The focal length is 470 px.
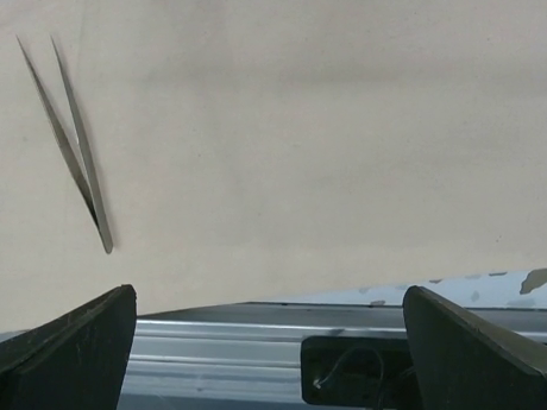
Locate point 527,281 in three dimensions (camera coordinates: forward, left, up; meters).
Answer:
(0.290, -0.160, -0.048)

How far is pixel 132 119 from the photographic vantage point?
10.03 inches

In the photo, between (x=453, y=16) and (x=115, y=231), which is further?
(x=115, y=231)

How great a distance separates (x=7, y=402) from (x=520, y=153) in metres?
0.251

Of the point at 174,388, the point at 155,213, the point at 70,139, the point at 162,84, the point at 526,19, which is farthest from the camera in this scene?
the point at 174,388

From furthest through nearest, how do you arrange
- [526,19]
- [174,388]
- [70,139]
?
1. [174,388]
2. [70,139]
3. [526,19]

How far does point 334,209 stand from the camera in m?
0.274

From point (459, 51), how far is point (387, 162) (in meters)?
0.064

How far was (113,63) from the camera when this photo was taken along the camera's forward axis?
24.0cm

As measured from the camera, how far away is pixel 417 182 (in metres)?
0.260

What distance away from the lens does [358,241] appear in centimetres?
28.5

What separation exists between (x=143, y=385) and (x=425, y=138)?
299 millimetres

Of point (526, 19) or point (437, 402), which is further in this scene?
point (526, 19)

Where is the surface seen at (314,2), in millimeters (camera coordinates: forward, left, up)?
(217, -18, 91)

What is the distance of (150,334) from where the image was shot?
1.143 feet

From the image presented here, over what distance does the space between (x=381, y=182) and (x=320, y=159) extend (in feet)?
0.120

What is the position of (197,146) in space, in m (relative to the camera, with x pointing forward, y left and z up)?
(0.260, 0.041, 0.032)

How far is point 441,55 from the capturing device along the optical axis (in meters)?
0.224

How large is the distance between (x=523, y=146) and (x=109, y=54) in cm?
21.6

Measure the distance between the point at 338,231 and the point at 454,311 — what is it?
0.555 feet

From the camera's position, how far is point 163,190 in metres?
0.277

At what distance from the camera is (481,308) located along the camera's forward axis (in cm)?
30.6

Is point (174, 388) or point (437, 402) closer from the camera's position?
point (437, 402)
